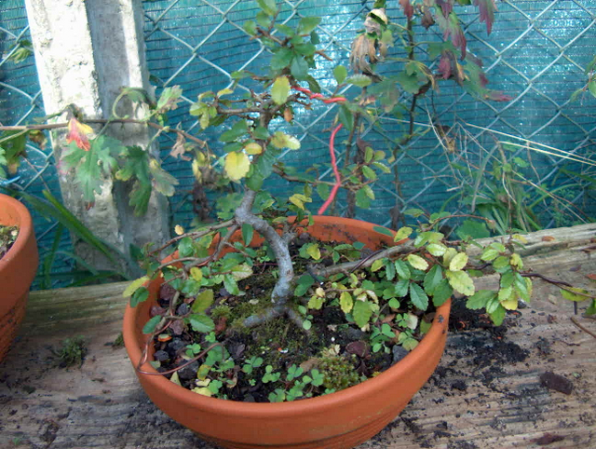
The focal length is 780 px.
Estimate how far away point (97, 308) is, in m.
0.873
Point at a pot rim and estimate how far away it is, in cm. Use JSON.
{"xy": [299, 403], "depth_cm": 59.1}
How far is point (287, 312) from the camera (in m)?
0.729
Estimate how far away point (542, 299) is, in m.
0.837
